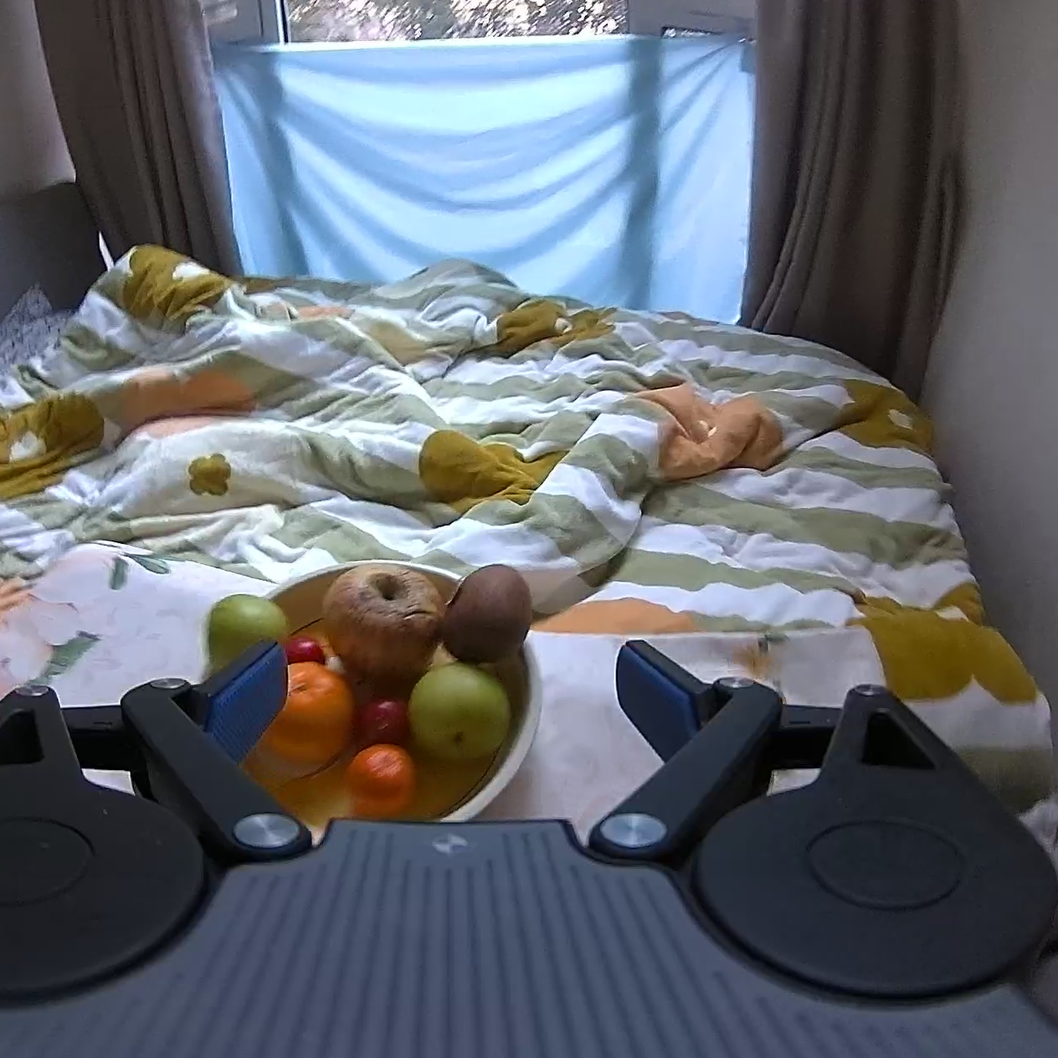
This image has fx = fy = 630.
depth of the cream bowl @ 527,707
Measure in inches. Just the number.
13
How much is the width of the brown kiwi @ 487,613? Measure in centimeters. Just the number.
4
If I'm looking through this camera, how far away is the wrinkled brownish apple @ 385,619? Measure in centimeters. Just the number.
33
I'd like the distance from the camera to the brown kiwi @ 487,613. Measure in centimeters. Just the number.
33
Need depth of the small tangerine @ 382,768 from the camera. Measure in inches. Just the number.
11
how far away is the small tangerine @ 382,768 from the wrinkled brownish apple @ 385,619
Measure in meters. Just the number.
0.08
